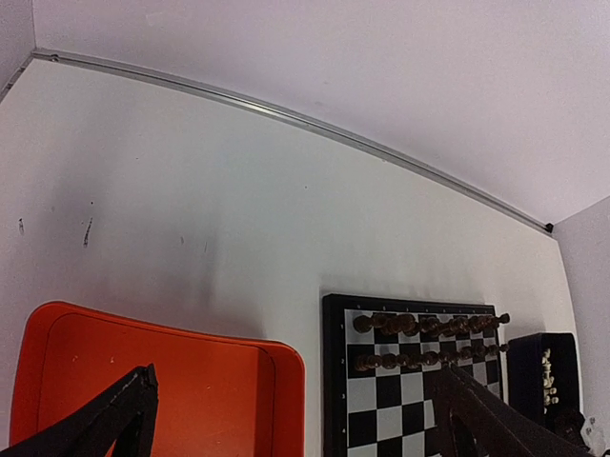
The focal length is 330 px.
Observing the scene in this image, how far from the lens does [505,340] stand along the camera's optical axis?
15.94 inches

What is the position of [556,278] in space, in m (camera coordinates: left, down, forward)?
(-0.607, 0.129, 0.582)

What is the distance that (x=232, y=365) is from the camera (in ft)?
0.78

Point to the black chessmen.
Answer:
(429,328)

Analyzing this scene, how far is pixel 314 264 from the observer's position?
1.030ft

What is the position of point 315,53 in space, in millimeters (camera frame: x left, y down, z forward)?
(-22, -193, 336)

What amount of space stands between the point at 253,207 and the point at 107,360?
190mm

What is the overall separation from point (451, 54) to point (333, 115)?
0.583 ft

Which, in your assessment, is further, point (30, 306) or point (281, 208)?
point (281, 208)

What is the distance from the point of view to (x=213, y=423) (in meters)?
0.21

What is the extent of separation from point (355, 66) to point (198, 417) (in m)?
0.39

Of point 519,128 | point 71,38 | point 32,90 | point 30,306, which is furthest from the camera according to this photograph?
point 519,128

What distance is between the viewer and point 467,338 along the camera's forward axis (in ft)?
1.14

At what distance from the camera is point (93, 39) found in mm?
292

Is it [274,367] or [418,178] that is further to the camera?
[418,178]

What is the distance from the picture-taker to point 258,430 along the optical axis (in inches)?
8.72

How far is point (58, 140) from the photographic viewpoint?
0.804 ft

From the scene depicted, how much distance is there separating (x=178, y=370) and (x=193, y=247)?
0.342ft
